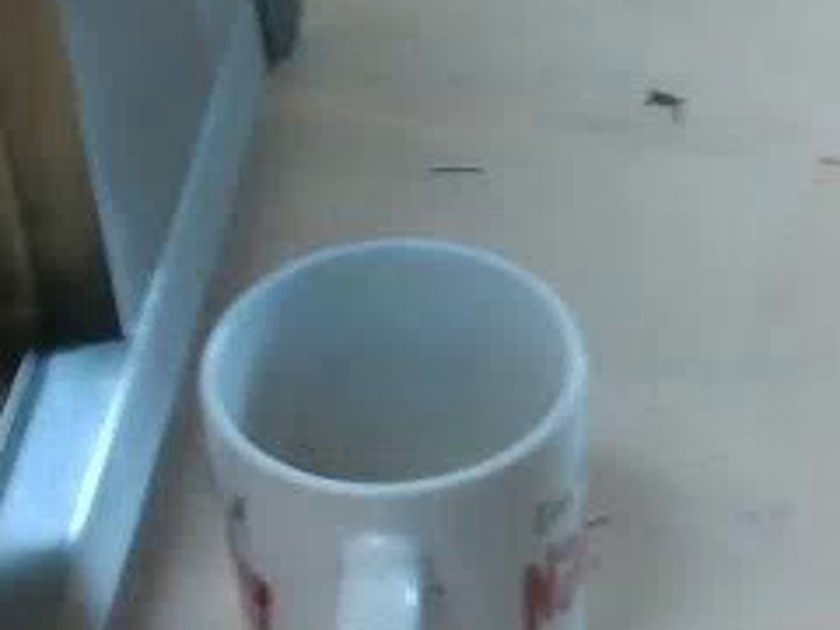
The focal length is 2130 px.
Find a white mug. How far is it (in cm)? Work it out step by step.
Location: (400, 512)
Endpoints: (232, 557), (586, 550)
Apparent span = √((586 - 232)² + (557 - 550)²) = 354 px
True span ≈ 7.7 cm
Distance from the camera = focal length × true span / apparent span = 2130 × 7.7 / 354 = 46.3 cm
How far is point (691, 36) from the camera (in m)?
0.705
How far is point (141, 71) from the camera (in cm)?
54.0
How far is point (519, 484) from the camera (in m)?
0.437
